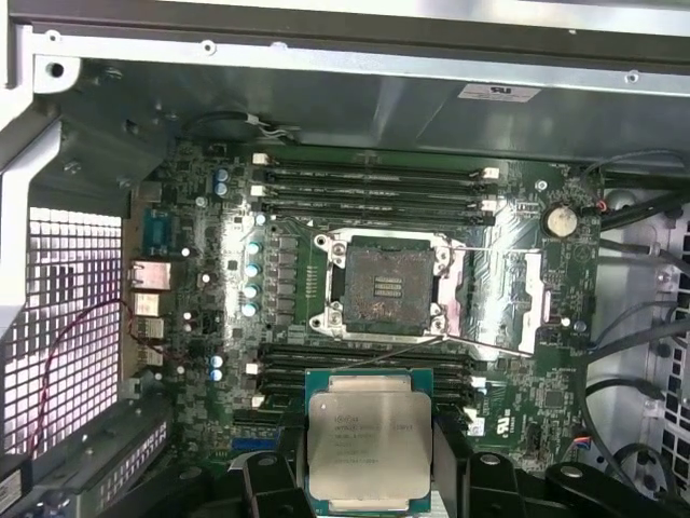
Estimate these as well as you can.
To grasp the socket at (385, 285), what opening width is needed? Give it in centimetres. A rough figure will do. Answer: 9cm
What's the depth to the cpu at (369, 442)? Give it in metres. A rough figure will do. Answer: 0.14m
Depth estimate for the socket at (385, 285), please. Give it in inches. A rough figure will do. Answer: 11in
